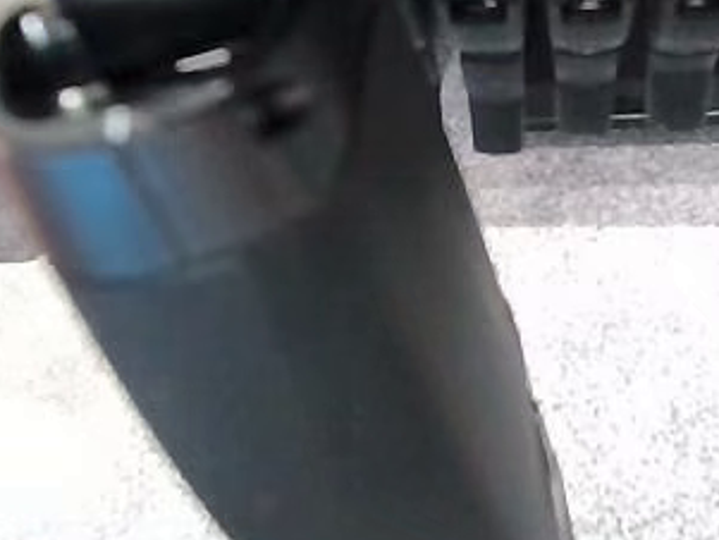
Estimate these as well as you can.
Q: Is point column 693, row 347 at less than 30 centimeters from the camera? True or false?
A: false
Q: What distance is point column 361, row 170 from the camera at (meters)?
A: approximately 0.064 meters
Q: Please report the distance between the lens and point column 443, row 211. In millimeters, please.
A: approximately 74 millimeters
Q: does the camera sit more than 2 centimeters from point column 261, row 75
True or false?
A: true
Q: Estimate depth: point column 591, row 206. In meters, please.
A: approximately 0.494 meters
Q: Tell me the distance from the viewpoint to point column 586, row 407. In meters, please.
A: approximately 0.433 meters
